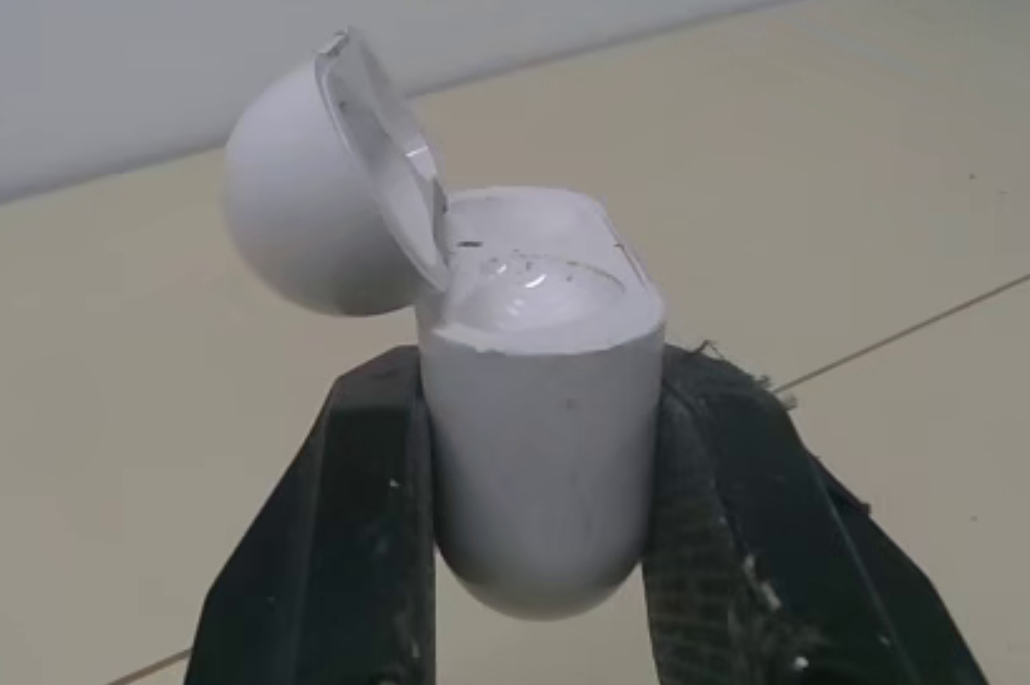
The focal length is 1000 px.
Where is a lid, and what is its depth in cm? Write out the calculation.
Pixel: (336, 200)
Edge pixels: (265, 91), (409, 303)
Span in pixels = sqrt((409 - 265)^2 + (303 - 91)^2) = 256 px
Real span ≈ 2.0 cm
Depth = focal length * real span / span in pixels = 1000 * 2.0 / 256 = 7.8 cm
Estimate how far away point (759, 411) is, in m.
0.08
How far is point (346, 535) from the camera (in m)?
0.07
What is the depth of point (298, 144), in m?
0.07
